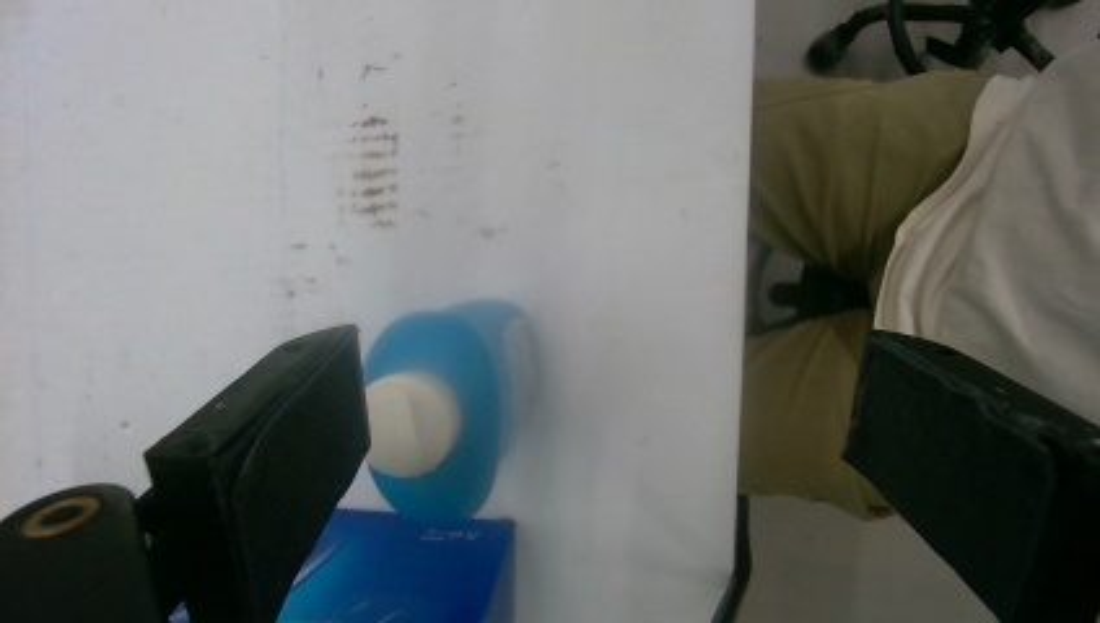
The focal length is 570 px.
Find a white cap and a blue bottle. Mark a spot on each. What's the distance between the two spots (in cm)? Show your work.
White cap: at (413, 419), depth ≈ 17.0 cm
Blue bottle: at (447, 369), depth ≈ 18.6 cm
Difference in the image plane ≈ 1.5 cm
Depth difference = 18.6 − 17.0 = 1.6 cm
Straight-line distance = √(difference in the image plane² + depth difference²) = √(1.5² + 1.6²) = 2.2 cm
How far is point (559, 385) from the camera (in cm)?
36.2
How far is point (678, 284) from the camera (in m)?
0.355
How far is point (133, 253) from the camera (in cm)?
37.7
